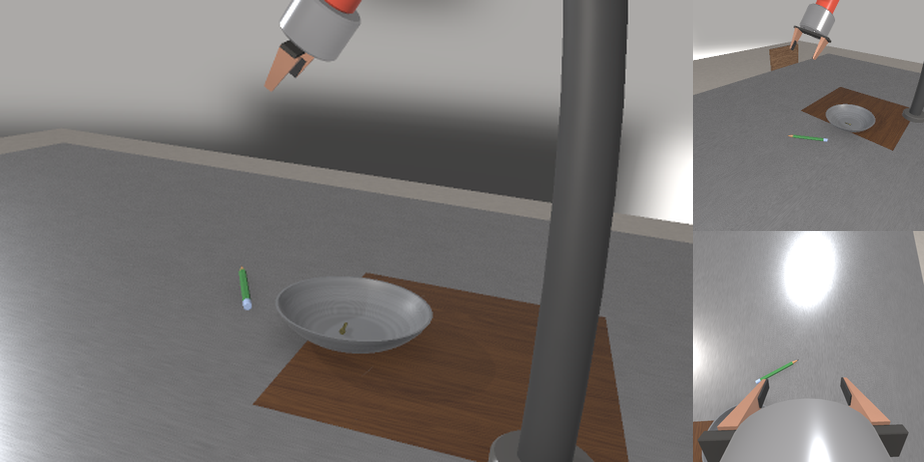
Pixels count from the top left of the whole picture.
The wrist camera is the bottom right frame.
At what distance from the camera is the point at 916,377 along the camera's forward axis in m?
0.493

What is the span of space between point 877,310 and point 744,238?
23.33 inches

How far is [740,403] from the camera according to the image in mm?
97

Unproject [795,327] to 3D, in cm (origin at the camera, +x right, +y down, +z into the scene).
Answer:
(-4.5, -6.7, 44.6)

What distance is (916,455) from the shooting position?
0.426 meters

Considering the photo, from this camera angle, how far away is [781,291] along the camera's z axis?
466 mm

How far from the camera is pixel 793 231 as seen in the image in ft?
1.763

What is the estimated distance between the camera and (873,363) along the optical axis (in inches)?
18.56

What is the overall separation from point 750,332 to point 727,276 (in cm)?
22.1

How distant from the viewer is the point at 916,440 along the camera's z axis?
1.435ft

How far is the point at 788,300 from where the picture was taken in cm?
46.3

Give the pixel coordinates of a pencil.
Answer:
[776,371]

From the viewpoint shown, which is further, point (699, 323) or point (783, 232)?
point (783, 232)

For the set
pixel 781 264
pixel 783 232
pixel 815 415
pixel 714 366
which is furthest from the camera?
pixel 783 232

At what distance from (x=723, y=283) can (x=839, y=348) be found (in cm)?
45.9

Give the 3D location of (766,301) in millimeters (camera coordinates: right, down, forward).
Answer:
(-147, -158, 447)

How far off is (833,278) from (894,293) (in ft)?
0.932

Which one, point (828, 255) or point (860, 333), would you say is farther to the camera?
point (828, 255)
